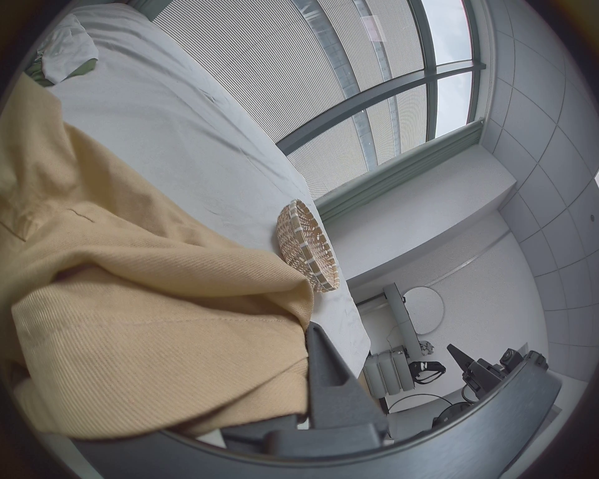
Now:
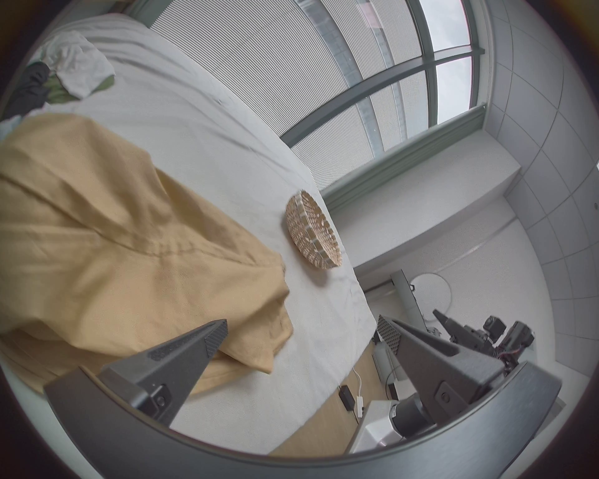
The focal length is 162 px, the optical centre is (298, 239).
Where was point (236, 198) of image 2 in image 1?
[217, 207]
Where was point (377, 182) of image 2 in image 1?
[371, 194]
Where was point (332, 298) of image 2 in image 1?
[327, 323]
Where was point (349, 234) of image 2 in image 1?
[342, 246]
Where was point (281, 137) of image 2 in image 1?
[276, 143]
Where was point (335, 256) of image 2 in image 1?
[331, 275]
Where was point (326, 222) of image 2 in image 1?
[322, 236]
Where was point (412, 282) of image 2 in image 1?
[404, 294]
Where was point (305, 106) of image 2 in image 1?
[302, 113]
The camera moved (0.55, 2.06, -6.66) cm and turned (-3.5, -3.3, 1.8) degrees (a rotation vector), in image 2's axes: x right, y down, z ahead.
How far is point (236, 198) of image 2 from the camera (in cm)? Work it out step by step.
Same point in image 1: (217, 207)
Lens distortion: too large to triangulate
Depth by eye ≈ 34.7 cm
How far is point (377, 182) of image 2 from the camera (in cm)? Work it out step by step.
Same point in image 1: (371, 194)
Lens distortion: too large to triangulate
Depth by eye ≈ 176.3 cm
